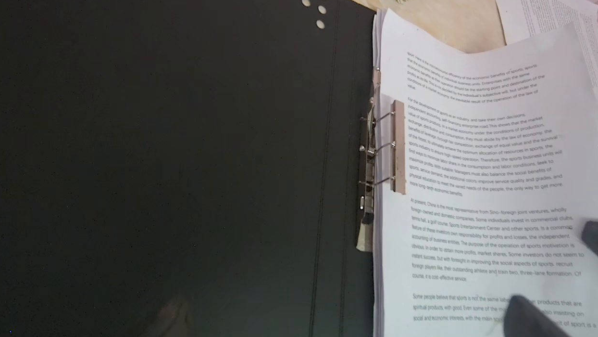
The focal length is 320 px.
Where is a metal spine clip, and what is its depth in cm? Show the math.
Pixel: (395, 145)
Endpoints: (359, 147), (404, 147)
Apparent span = 404 - 359 = 45 px
True span ~ 3.5 cm
Depth = focal length * true span / apparent span = 320 * 3.5 / 45 = 24.9 cm
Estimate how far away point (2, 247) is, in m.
0.142
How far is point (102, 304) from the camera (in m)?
0.152
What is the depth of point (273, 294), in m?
0.189
